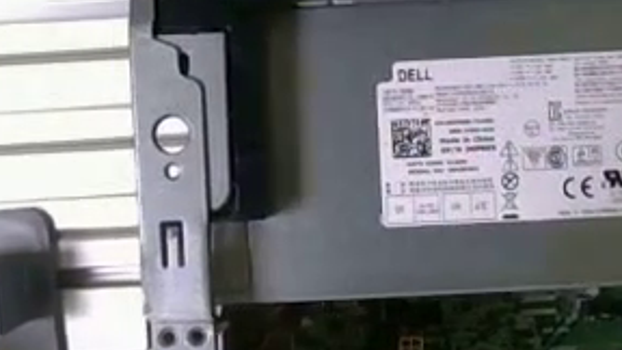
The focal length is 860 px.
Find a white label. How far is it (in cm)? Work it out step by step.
Pixel: (528, 137)
Edges: (525, 57), (532, 221)
Apparent span = √((532 − 525)² + (221 − 57)²) = 164 px
Physical span ≈ 4.2 cm
Depth = focal length × physical span / apparent span = 860 × 4.2 / 164 = 22.0 cm
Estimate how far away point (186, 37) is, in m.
0.207
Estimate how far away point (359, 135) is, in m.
0.221
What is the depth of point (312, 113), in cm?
22.1
